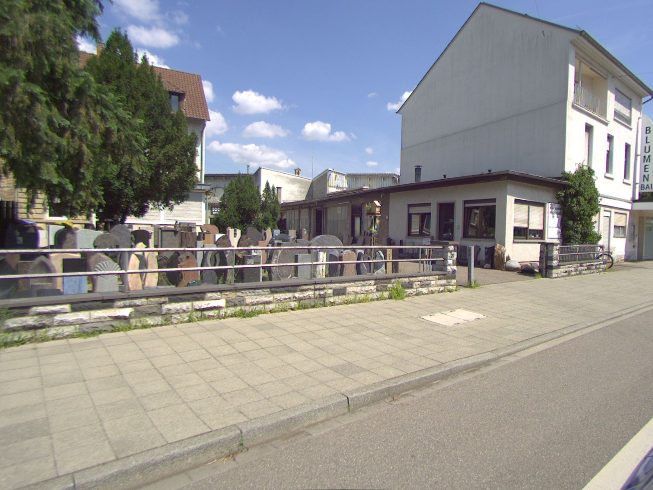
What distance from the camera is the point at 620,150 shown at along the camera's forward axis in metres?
21.6

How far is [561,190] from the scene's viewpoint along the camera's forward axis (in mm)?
16682

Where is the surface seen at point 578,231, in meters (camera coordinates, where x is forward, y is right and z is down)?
(17.56, 11.27, -0.59)

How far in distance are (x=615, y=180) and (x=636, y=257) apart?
5818 mm

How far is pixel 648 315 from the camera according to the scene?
769cm

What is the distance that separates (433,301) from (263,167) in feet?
122

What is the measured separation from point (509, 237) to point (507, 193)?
155cm

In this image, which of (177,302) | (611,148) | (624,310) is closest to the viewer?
(177,302)

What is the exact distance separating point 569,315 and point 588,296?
2813mm

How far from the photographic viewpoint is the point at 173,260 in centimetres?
726

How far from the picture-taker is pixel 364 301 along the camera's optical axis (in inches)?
307

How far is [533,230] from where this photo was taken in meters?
18.5

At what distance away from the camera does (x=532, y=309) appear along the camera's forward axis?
308 inches

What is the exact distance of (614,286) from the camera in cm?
1149

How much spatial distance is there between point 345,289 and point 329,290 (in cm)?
40

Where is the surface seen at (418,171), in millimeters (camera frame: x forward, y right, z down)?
(23943, 5490, -4211)

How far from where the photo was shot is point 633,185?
23098 mm

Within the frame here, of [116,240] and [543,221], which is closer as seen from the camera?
[116,240]

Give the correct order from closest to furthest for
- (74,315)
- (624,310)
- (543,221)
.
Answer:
(74,315)
(624,310)
(543,221)

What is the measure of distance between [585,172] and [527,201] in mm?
5232

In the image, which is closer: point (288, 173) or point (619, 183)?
point (619, 183)

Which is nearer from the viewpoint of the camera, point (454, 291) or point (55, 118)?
point (55, 118)

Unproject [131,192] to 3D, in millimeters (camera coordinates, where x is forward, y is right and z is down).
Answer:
(16424, -7719, -2013)
